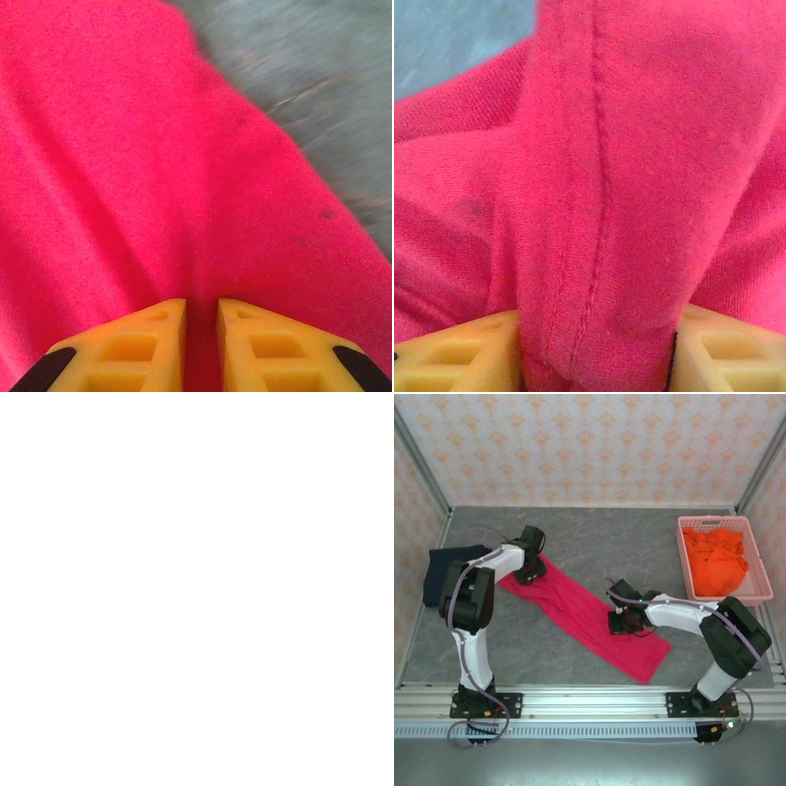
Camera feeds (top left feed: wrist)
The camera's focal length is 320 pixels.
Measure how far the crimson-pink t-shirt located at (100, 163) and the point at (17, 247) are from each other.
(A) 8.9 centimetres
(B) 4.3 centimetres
(B)
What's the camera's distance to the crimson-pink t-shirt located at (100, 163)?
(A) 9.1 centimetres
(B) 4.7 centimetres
(A)
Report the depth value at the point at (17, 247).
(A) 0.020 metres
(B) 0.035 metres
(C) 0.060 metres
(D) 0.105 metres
(D)
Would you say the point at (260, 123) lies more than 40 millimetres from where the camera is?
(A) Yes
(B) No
(A)
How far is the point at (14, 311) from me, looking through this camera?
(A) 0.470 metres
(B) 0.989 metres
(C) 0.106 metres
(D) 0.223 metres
(C)
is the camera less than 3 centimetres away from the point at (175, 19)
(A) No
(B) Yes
(A)
